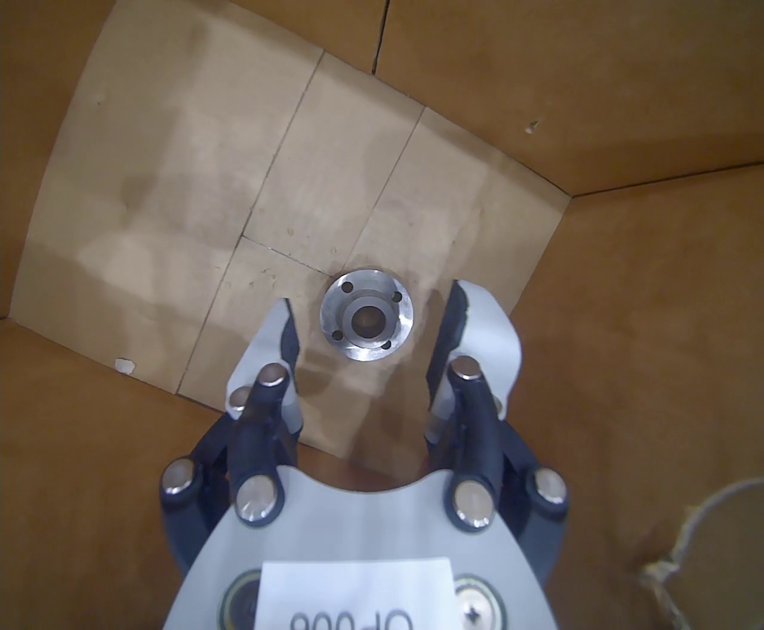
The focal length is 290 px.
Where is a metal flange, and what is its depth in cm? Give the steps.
Pixel: (367, 324)
Endpoints: (320, 318), (412, 312)
Size in pixels = √((412 - 320)² + (318 - 312)²) = 92 px
Actual size ≈ 5.5 cm
Depth = focal length · actual size / size in pixels = 290 · 5.5 / 92 = 17.3 cm
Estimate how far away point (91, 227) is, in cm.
15.3
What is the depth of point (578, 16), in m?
0.070
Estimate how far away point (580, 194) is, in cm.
16.9
